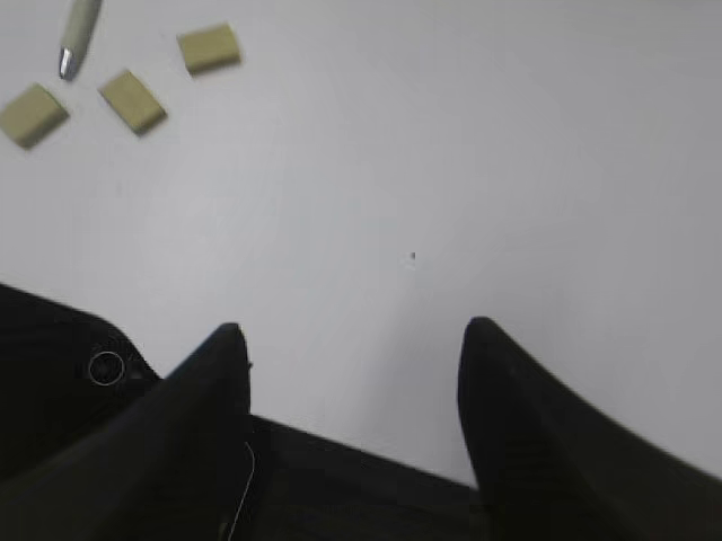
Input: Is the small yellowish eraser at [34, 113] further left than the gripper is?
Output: Yes.
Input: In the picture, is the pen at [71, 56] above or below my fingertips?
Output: Above.
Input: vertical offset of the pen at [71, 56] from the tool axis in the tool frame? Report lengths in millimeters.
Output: Up 42 mm.
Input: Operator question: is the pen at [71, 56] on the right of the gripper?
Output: No.
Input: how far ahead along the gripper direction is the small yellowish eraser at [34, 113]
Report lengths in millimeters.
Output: Roughly 211 mm.
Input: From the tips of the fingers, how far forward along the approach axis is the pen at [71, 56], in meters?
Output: Roughly 0.234 m.
